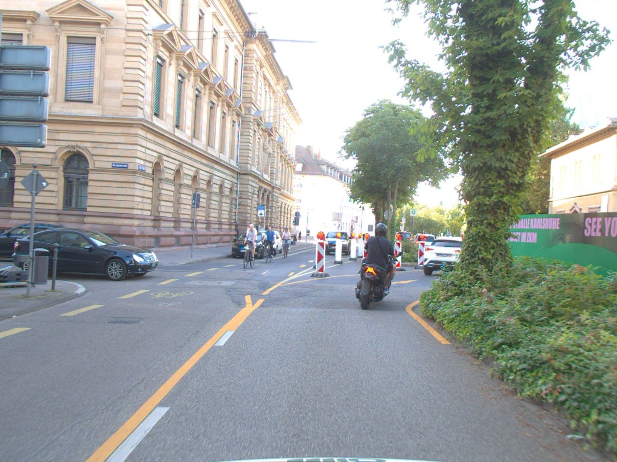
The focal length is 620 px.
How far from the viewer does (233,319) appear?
10770 millimetres

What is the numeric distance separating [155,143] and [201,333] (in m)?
21.7

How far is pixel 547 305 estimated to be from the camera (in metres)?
7.96

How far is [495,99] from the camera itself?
11.0 meters

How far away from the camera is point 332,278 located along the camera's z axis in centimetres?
2094

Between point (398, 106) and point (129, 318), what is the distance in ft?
97.1

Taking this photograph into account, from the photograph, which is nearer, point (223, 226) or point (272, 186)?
point (223, 226)

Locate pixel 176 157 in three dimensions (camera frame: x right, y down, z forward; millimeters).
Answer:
(-6957, -3699, 32588)

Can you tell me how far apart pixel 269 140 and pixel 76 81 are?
1267 inches

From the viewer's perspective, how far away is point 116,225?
2726 cm

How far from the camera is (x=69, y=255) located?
1829 centimetres

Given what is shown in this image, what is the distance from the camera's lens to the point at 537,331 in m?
7.43

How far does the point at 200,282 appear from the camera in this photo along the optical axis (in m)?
17.8

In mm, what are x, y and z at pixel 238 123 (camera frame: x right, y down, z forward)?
(-5415, -7975, 48277)

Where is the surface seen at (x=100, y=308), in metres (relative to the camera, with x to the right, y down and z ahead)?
(-4.14, 1.46, 12.33)

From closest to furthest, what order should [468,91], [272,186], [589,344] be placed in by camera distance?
[589,344]
[468,91]
[272,186]

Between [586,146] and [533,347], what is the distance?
52.4 metres

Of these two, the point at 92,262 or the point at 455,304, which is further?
the point at 92,262

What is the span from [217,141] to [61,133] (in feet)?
51.4

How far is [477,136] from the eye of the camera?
10629 millimetres

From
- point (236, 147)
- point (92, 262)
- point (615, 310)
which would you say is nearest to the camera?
point (615, 310)

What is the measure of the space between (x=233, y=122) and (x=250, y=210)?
6.93 m
